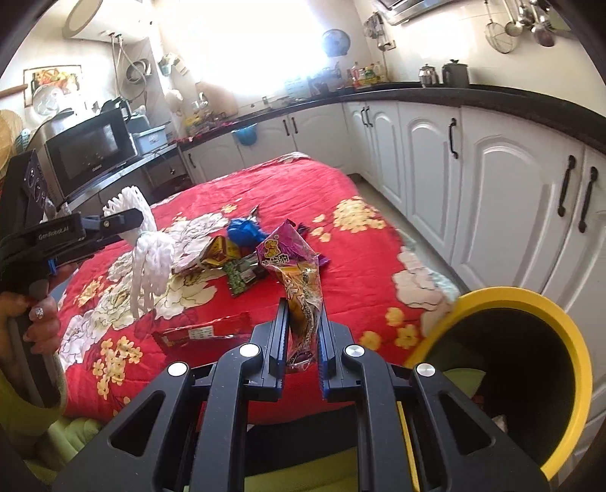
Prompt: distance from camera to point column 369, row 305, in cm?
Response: 20.2 cm

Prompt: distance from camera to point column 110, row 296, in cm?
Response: 31.8 cm

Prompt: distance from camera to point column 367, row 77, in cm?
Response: 149.3 cm

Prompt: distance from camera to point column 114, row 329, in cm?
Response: 24.4 cm

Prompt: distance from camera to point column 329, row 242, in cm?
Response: 29.6 cm

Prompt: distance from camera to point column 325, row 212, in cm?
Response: 35.5 cm

